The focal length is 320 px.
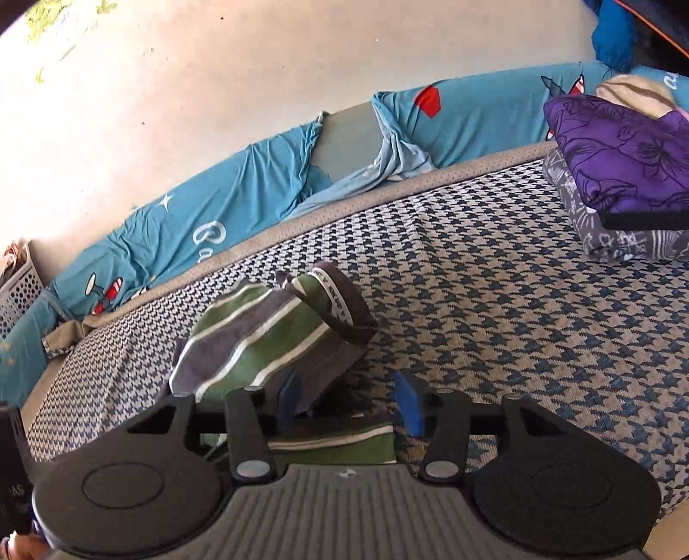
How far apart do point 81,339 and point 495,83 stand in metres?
1.112

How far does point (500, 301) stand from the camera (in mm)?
279

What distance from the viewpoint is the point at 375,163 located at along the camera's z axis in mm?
509

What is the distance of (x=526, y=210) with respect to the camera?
361 millimetres

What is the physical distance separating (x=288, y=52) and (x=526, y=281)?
557 mm

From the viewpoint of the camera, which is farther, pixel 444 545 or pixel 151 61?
pixel 151 61

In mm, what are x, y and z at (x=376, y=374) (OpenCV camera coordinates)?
(25, 63, 272)

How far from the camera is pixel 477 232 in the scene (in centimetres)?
36.5

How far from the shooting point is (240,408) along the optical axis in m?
0.076

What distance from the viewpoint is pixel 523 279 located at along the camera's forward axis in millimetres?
285

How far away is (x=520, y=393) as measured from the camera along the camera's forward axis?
0.202 metres

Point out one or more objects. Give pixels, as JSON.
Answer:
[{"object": "garment", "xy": [267, 340]}, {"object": "folded purple cloth", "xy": [625, 155]}, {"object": "white basket", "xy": [17, 293]}]

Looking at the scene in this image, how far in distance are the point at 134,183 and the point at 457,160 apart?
27.01 inches

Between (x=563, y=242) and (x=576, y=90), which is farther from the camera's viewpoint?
(x=576, y=90)

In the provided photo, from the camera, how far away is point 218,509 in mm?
44

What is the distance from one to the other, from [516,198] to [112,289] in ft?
2.743

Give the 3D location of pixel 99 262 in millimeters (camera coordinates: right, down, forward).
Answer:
(-591, -91, 594)
